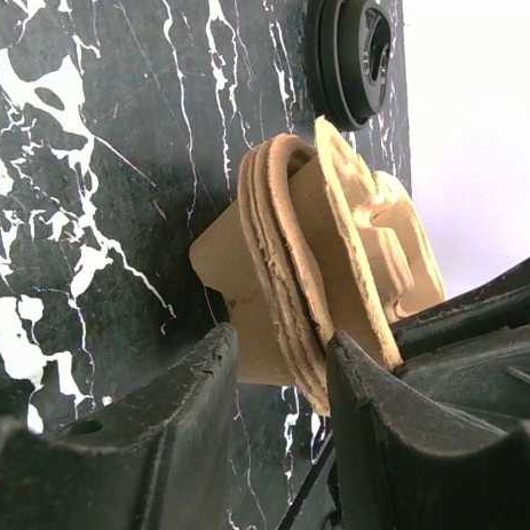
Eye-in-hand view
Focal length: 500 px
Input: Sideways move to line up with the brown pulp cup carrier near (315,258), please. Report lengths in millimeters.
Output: Right 11 mm.
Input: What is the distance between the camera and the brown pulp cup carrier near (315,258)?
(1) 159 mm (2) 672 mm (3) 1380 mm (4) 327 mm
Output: 1
